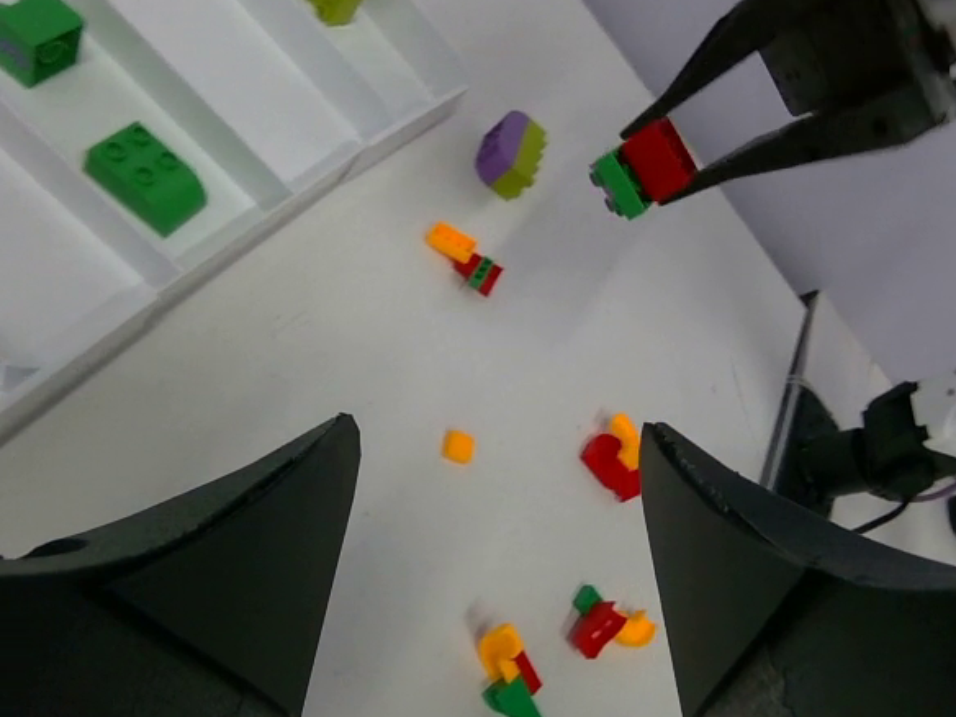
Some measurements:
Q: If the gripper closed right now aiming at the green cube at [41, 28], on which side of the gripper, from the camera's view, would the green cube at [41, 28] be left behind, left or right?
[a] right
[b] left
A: b
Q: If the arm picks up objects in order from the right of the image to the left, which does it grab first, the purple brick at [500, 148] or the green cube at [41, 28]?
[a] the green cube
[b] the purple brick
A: b
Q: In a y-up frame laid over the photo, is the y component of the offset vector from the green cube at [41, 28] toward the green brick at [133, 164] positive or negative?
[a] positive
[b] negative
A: b
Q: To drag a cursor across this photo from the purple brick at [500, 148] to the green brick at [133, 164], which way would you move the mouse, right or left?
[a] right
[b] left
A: b
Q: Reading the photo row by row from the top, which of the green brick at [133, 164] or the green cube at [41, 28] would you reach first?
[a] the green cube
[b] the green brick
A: a
